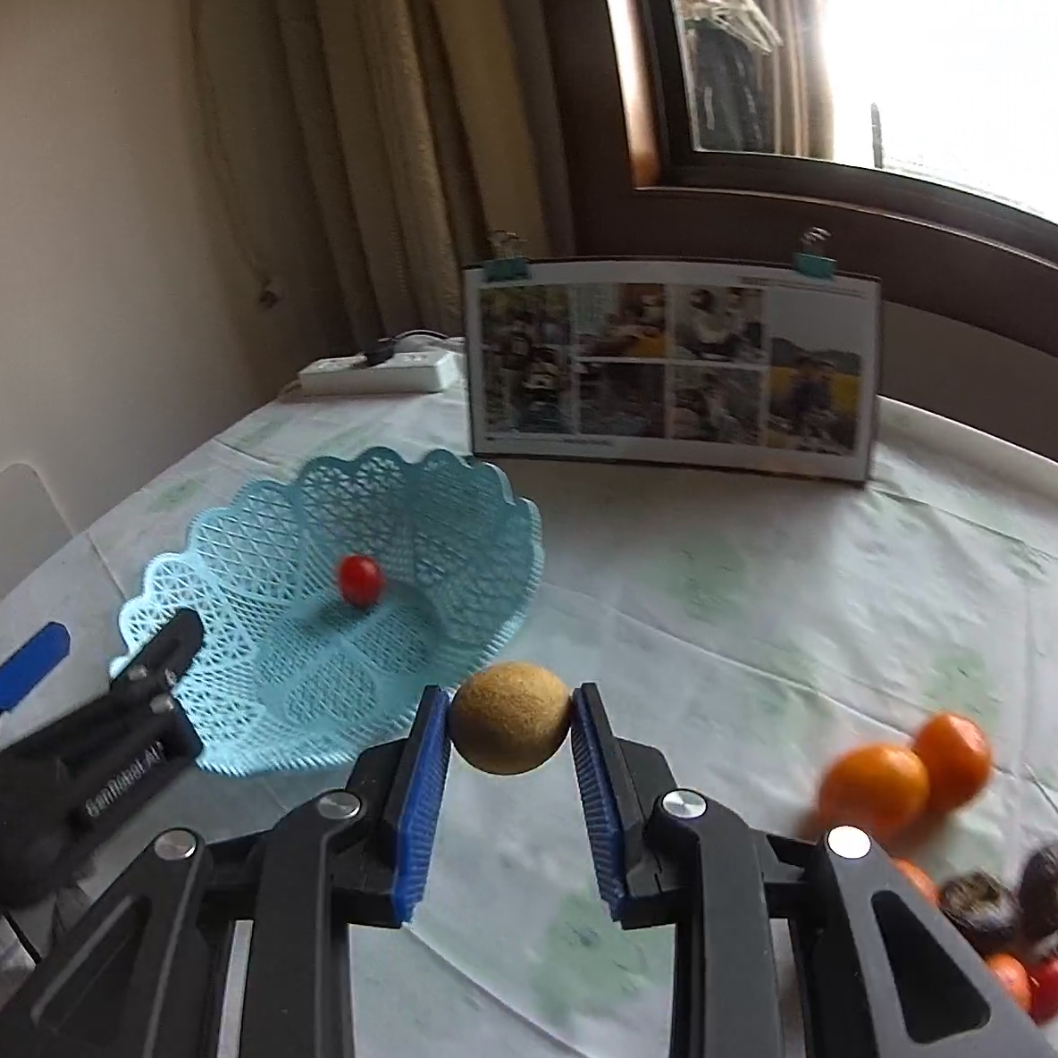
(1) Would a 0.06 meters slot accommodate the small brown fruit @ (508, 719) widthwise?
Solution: Yes
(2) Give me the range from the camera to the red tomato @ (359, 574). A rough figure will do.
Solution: 0.29 meters
